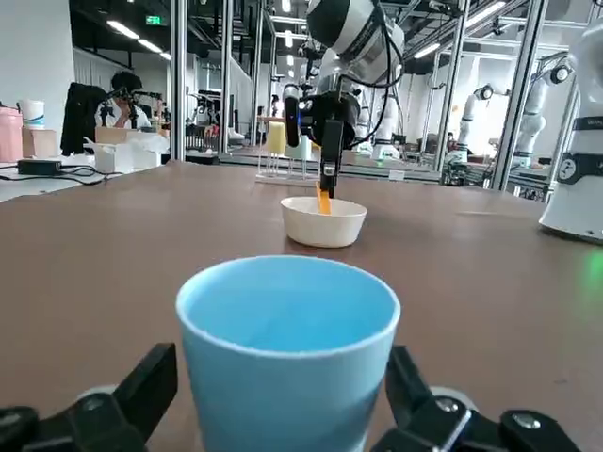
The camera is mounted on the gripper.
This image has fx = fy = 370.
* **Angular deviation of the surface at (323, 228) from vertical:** 9°
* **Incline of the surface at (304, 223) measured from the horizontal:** 79°
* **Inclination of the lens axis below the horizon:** 14°
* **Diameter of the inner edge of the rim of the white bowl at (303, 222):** 100 mm
